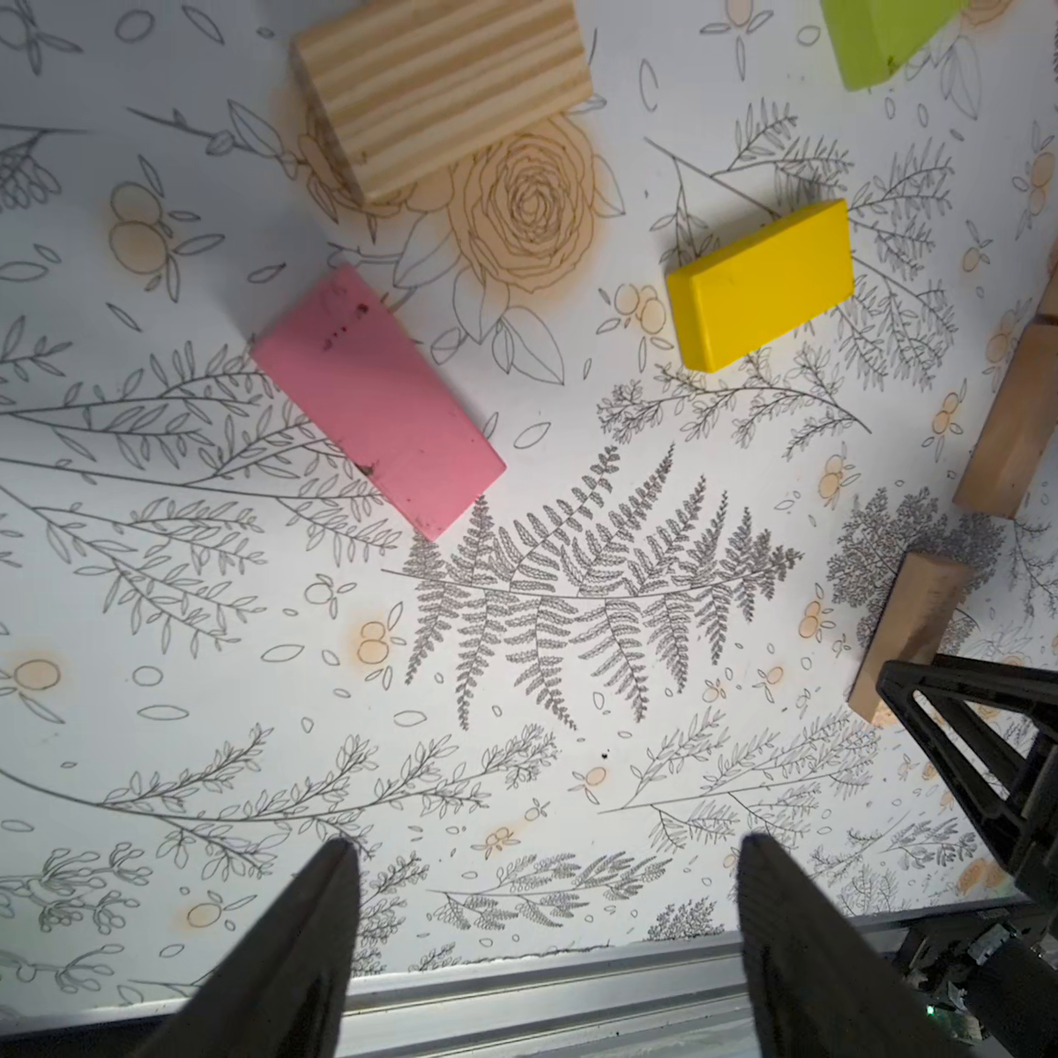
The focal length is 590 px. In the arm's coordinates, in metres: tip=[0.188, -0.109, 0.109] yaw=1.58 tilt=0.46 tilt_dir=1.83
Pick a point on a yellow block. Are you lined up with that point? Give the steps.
Yellow block: pixel (761, 284)
Spot straight below the gripper: (400, 601)
Error right in the picture ≈ 0.109 m
Error up in the picture ≈ 0.082 m
Picture right, in the arm's axes = (cos(yaw), sin(yaw)) = (cos(1.58), sin(1.58)) = (-0.009, 1.000)
Picture up, in the arm's axes = (-sin(yaw), cos(yaw)) = (-1.000, -0.009)
Move = error right × picture right + error up × picture up = 0.109 × (-0.009, 1.000) + 0.082 × (-1.000, -0.009) = (-0.083, 0.108) m
New position = tip + move = (0.188, -0.109) + (-0.083, 0.108) = (0.105, -0.001) m
Length of the move = √((-0.083)² + 0.108²) = 0.136 m
Lined up (within 0.02 m)? 0.136 ≥ 0.02, so no
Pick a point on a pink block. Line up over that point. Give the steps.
Pink block: pixel (377, 403)
Spot straight below the gripper: (400, 601)
Error right in the picture ≈ -0.004 m
Error up in the picture ≈ 0.057 m
Picture right, in the arm's axes = (cos(yaw), sin(yaw)) = (cos(1.58), sin(1.58)) = (-0.009, 1.000)
Picture up, in the arm's axes = (-sin(yaw), cos(yaw)) = (-1.000, -0.009)
Move = error right × picture right + error up × picture up = -0.004 × (-0.009, 1.000) + 0.057 × (-1.000, -0.009) = (-0.057, -0.005) m
New position = tip + move = (0.188, -0.109) + (-0.057, -0.005) = (0.131, -0.114) m
Length of the move = √((-0.057)² + (-0.005)²) = 0.057 m
Lined up before the move (within 0.02 m)? 0.057 ≥ 0.02, so no
